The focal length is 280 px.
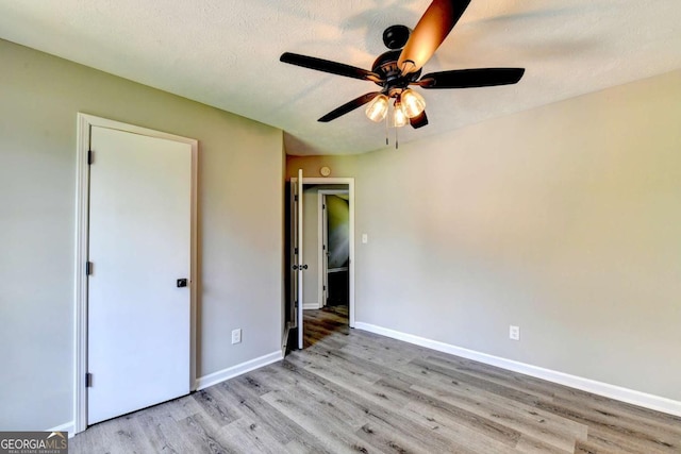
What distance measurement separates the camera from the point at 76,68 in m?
1.83

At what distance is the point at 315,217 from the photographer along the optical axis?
4.93 meters

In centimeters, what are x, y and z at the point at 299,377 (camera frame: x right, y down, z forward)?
(-37, 136, 253)

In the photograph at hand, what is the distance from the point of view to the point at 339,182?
384 centimetres

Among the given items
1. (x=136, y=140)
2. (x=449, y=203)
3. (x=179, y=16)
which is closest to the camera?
(x=179, y=16)

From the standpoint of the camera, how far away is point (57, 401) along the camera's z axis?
174 cm

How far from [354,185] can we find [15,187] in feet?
10.1

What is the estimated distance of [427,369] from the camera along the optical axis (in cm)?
267

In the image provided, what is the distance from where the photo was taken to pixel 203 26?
150 cm

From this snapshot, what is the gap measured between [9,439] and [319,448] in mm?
1773

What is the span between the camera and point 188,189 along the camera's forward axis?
2230mm

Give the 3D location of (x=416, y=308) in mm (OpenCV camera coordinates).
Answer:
(892, 960, 3291)

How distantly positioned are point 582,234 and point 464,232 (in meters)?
0.93

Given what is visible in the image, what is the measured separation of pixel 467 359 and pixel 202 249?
2.76 meters

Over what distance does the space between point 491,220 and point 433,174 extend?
789 mm

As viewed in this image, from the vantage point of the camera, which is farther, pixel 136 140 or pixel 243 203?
pixel 243 203

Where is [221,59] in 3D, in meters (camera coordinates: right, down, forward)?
(-0.75, -1.07, 1.78)

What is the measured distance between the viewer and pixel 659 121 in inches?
78.7

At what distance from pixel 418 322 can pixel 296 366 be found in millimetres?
1462

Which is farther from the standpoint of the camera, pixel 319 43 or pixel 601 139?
pixel 601 139

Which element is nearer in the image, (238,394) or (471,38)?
(471,38)

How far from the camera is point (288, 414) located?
2.02 metres

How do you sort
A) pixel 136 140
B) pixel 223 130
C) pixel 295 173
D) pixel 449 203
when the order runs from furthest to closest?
1. pixel 295 173
2. pixel 449 203
3. pixel 223 130
4. pixel 136 140
